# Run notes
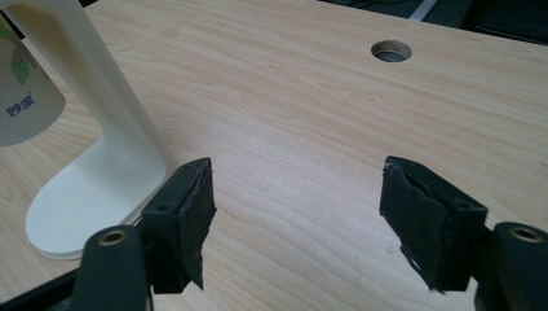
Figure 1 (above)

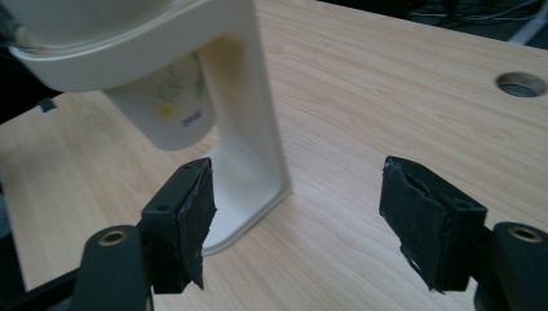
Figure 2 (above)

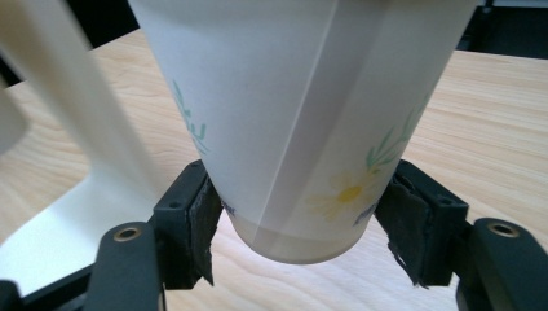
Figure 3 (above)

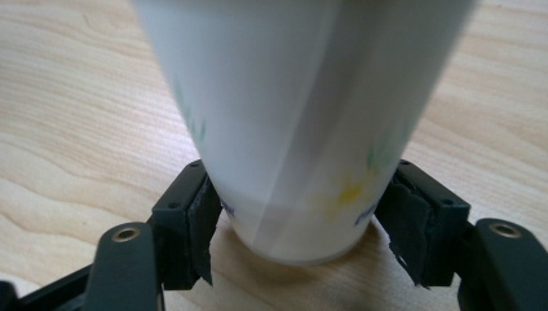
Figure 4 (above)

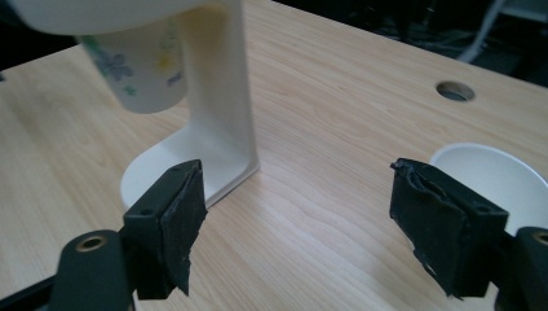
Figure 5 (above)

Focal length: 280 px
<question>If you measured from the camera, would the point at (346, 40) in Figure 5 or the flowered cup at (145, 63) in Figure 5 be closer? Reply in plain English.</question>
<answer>The flowered cup at (145, 63) in Figure 5 is in front.</answer>
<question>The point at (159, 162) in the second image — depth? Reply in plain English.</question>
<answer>Close to 0.336 meters.</answer>
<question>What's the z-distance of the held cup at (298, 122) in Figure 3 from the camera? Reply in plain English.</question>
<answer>Roughly 0.047 meters.</answer>
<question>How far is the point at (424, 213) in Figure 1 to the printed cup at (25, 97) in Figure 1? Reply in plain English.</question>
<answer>Around 0.210 meters, point to point.</answer>
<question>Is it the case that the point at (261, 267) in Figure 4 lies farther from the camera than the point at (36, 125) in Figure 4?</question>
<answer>nope</answer>
